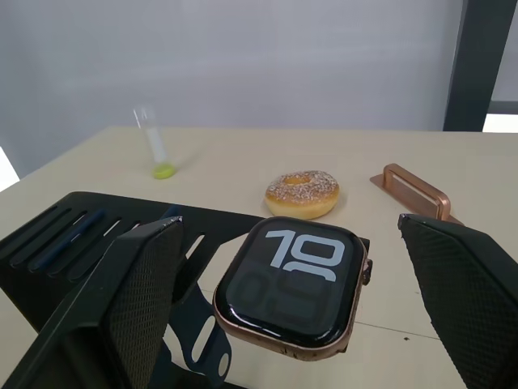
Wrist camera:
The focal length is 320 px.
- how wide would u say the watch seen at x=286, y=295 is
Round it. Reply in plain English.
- Width-wise, the watch seen at x=286, y=295 comes in at 4 cm.
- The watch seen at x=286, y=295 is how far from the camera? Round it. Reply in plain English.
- The watch seen at x=286, y=295 lies at roughly 9 cm from the camera.
